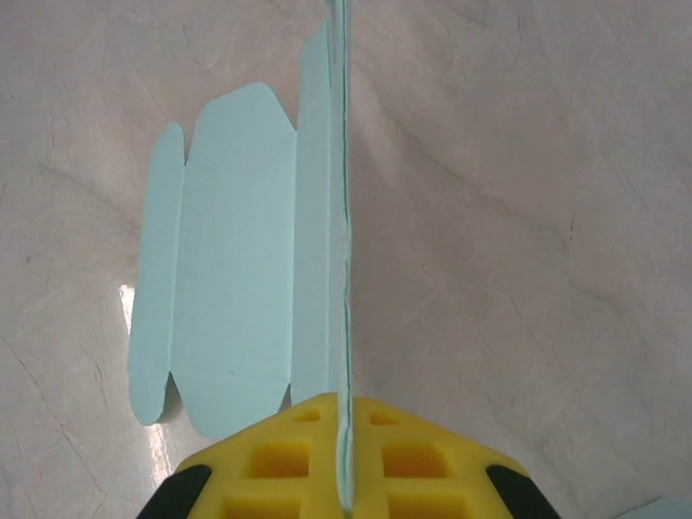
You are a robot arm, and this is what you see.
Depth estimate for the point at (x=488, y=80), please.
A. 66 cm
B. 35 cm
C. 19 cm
B. 35 cm

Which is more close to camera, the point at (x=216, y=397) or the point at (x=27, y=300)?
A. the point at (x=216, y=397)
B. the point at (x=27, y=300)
A. the point at (x=216, y=397)

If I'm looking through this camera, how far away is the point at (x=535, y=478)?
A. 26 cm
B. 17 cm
A. 26 cm

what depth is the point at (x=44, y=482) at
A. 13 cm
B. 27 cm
B. 27 cm

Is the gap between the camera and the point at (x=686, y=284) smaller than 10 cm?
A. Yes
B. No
B. No

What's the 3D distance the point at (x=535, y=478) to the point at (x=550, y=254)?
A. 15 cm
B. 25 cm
A. 15 cm

